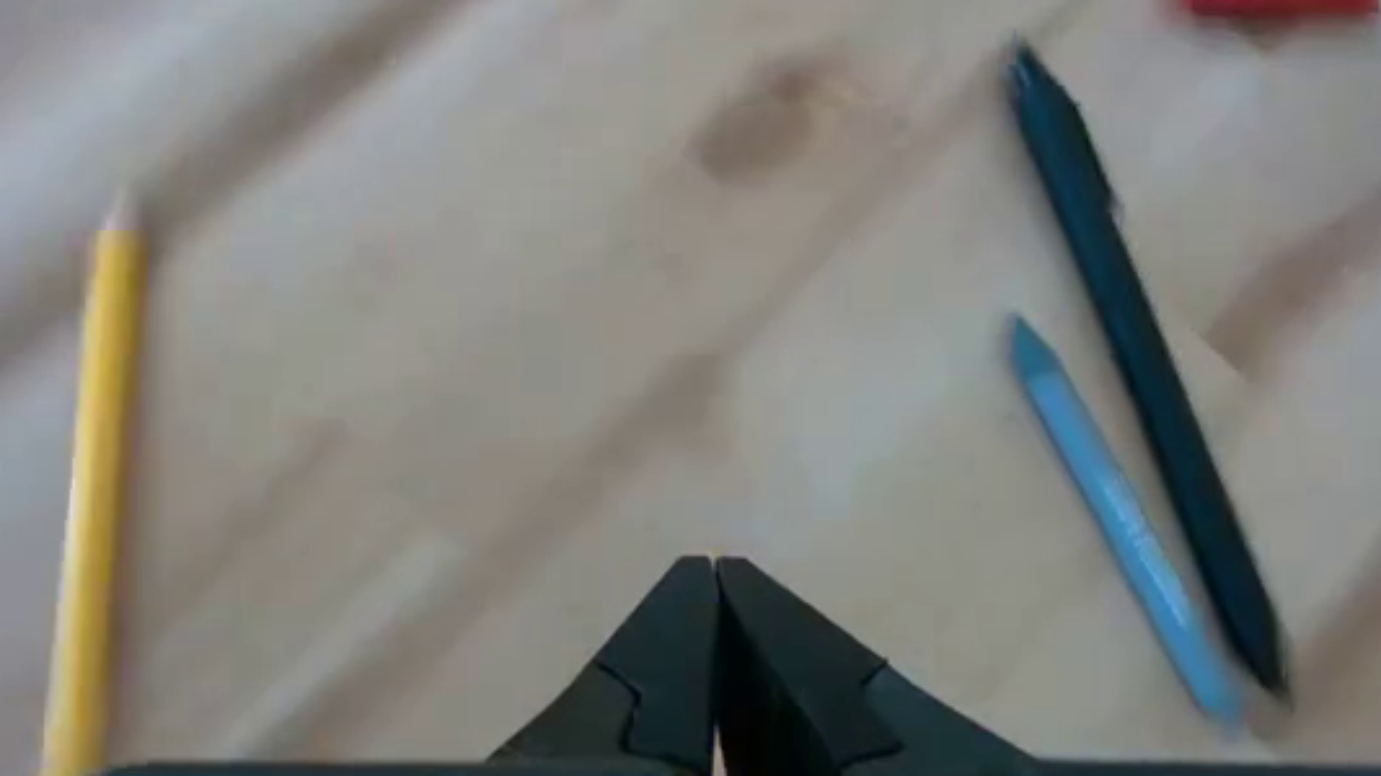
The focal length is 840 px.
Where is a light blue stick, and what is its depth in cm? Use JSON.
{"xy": [1123, 531], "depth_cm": 17.5}
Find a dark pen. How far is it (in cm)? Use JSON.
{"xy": [1141, 371], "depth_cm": 17.8}
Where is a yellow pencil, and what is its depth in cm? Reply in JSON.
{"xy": [89, 541], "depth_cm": 16.4}
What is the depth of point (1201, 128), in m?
0.191
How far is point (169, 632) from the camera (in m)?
0.163
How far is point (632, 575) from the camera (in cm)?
16.9
